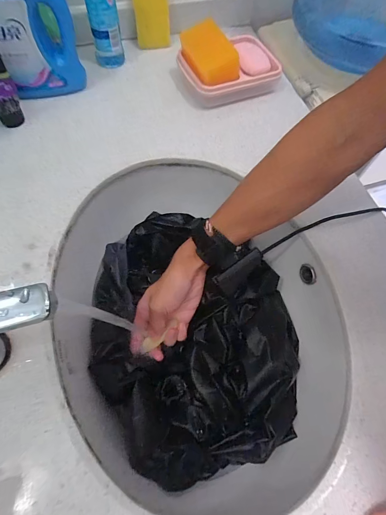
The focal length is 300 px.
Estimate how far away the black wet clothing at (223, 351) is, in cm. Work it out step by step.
Edges: (183, 214), (183, 490)
Actual span ~ 38.8 cm
Span in the image = 490 - 214 = 276 px
Distance from the camera = focal length * actual span / span in the image = 300 * 38.8 / 276 = 42.2 cm
